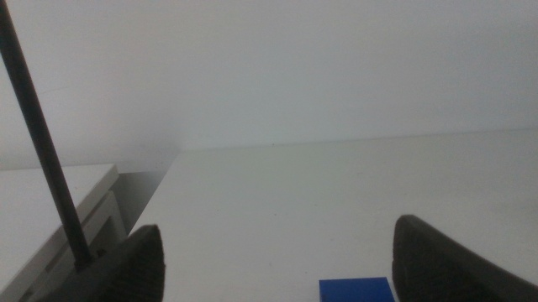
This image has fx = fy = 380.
**Is the dark rod inside 30 in of the manipulator's finger tips? Return a boolean.**
True

